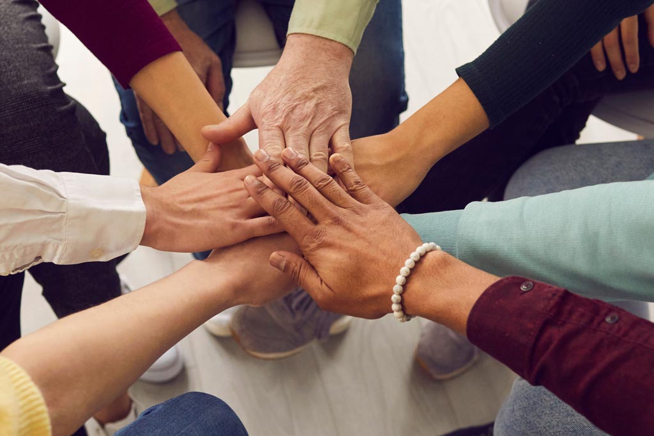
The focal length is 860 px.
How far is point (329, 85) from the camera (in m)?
1.09
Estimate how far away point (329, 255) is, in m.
0.97
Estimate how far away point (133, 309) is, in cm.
94.8
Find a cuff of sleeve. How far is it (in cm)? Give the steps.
Location: (511, 320)
Endpoints: (492, 356), (532, 280)
Size in the image = sqrt((532 - 492)^2 + (356 - 280)^2) = 86 px
Actual size ≈ 8.6 cm
Distance = focal length * actual size / size in the image = 860 * 8.6 / 86 = 86.0 cm
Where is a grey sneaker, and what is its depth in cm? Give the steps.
Location: (284, 326)
Endpoints: (232, 334), (350, 317)
Size in the image = sqrt((350 - 232)^2 + (334 - 317)^2) = 119 px
Actual size ≈ 18.7 cm
Distance = focal length * actual size / size in the image = 860 * 18.7 / 119 = 135.1 cm
